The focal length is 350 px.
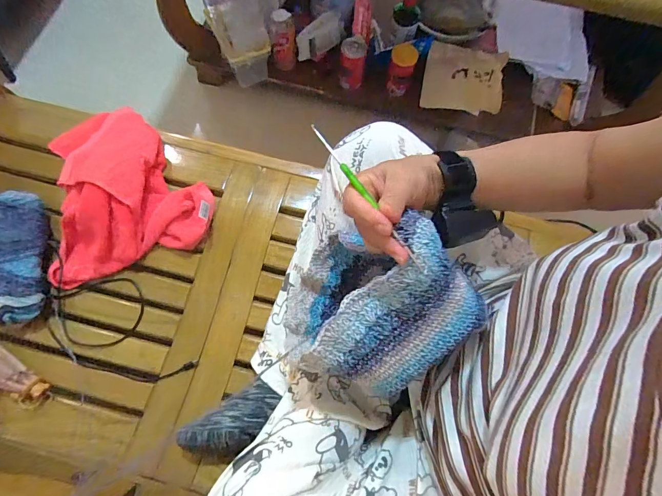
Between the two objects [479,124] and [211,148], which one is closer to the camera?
[211,148]

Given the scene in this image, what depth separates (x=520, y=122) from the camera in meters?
0.955

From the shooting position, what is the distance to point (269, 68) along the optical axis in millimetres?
922

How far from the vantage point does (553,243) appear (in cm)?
60.5

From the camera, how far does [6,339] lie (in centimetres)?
55.3

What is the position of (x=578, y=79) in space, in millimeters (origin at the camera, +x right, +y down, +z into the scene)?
(675, -460, 959)

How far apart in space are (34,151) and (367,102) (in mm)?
746

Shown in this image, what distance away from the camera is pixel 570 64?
95.2cm

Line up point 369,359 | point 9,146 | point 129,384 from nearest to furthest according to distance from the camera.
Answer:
point 369,359 < point 129,384 < point 9,146

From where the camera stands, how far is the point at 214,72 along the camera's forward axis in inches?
39.75

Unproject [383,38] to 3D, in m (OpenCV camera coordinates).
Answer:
(0.145, -0.580, 0.974)

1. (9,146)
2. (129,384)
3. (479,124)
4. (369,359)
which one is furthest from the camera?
(479,124)

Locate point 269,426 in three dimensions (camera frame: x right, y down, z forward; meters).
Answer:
(-0.074, 0.214, 0.423)

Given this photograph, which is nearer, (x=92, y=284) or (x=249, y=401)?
(x=249, y=401)

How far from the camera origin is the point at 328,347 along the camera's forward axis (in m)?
0.328

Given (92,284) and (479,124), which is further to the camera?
(479,124)

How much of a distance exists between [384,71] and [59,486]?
99.8 cm

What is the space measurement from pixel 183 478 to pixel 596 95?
1275 millimetres

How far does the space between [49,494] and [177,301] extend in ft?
0.908

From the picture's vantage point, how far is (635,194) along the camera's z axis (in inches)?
14.12

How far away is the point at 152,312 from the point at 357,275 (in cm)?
36.1

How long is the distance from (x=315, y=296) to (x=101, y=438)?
1.250ft

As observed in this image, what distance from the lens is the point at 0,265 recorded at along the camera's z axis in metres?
0.530
